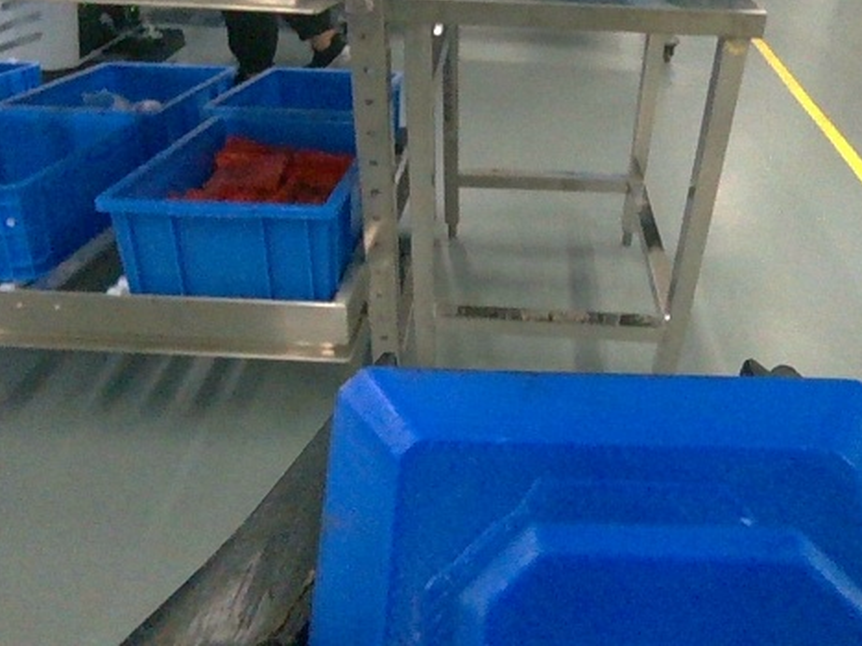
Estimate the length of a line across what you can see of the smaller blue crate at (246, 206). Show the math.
Real size ≈ 38.9 cm
Edges: (98, 200), (360, 211)
Size in pixels = √((360 - 98)² + (211 - 200)²) = 262 px
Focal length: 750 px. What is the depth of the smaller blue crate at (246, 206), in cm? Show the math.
Depth = focal length × real size / size in pixels = 750 × 38.9 / 262 = 111.4 cm
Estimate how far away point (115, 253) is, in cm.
133.2
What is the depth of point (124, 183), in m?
1.16
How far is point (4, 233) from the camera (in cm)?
115.0
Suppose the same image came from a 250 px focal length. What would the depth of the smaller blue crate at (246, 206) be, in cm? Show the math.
Depth = focal length × real size / size in pixels = 250 × 38.9 / 262 = 37.1 cm
